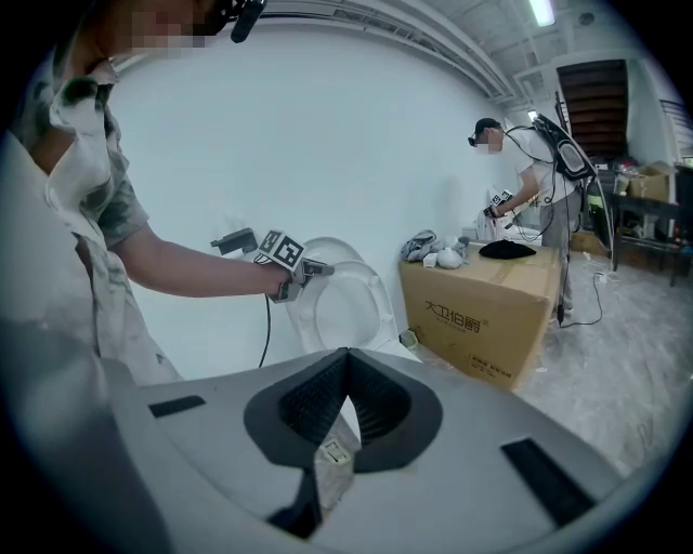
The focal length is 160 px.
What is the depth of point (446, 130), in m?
1.14
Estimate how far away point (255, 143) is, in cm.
61.9
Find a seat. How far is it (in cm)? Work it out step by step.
Location: (350, 310)
Edges: (297, 332), (386, 293)
Span in pixels = √((386 − 297)² + (332 − 293)²) = 97 px
Real span ≈ 39.4 cm
Depth = focal length × real span ÷ span in pixels = 160 × 39.4 ÷ 97 = 65.0 cm
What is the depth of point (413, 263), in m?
0.98
